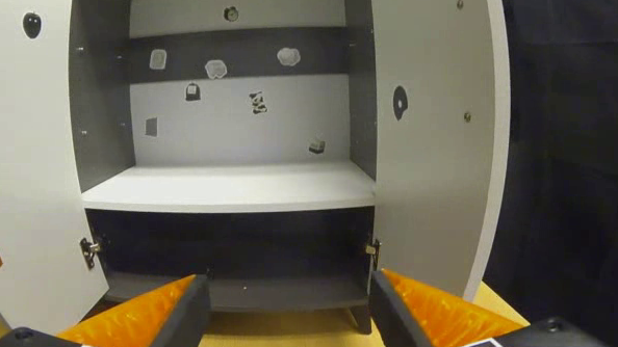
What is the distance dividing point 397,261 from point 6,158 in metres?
0.50

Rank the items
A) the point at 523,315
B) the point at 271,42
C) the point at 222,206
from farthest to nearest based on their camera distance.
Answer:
the point at 523,315
the point at 271,42
the point at 222,206

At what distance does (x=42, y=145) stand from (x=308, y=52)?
567 millimetres

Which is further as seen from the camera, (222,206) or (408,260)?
(222,206)

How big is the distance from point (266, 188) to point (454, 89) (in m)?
0.36

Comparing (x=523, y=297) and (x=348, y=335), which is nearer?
(x=348, y=335)

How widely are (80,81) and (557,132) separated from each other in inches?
45.54

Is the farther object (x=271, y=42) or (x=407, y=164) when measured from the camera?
(x=271, y=42)

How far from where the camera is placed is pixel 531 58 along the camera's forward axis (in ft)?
2.66

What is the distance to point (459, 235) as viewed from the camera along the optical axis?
0.26 m

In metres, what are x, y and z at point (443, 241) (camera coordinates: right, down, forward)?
(0.125, 0.074, 0.286)

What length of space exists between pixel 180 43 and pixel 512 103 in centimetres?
100.6

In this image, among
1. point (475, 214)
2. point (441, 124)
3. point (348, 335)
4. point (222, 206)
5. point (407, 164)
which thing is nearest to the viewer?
point (475, 214)

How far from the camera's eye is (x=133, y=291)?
500 mm

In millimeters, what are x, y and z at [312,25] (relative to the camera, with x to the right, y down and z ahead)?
(13, -368, 667)

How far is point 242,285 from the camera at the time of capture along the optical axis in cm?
56.3

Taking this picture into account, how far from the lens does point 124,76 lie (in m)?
0.62

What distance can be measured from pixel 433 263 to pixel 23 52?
0.55m

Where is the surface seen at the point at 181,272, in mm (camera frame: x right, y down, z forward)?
(-238, 225, 586)

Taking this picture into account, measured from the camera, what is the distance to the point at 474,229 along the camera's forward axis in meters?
0.23

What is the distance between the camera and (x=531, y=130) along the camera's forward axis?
86.4 cm

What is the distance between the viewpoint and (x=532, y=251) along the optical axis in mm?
863

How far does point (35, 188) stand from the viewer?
0.33 m
